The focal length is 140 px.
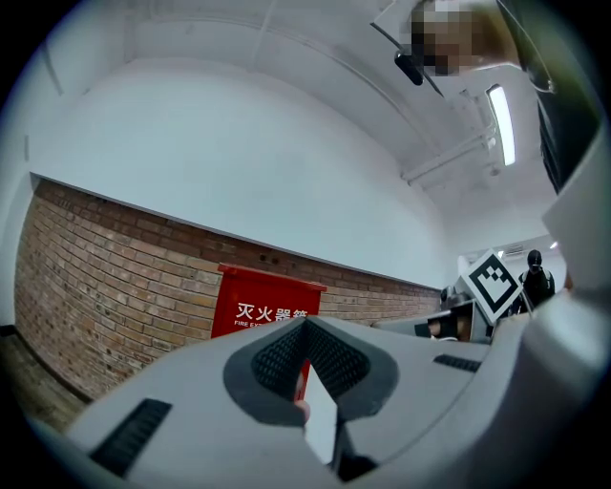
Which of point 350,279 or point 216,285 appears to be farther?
point 350,279

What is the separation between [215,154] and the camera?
2.150 ft

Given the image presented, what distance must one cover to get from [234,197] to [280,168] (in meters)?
0.346

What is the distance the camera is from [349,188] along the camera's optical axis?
1089 mm

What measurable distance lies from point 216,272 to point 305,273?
20.91 inches

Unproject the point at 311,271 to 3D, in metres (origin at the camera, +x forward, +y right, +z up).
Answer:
(0.939, 0.040, -0.187)

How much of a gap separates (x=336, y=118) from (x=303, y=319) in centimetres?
189.4

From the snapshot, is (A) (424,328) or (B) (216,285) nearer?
(A) (424,328)

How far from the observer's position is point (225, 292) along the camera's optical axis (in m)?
0.368

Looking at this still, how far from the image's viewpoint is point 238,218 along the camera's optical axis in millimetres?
665

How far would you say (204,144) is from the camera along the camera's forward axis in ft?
2.074

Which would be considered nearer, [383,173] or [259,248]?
[259,248]

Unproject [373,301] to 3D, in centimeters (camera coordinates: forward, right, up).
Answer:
(117.2, 61.1, -51.9)

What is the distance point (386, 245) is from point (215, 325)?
51.09 inches

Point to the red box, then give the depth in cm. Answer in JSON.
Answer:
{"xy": [263, 307], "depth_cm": 40.3}

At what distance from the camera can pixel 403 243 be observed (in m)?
1.343

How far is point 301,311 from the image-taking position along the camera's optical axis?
0.451 metres

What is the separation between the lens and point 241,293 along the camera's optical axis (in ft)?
1.262
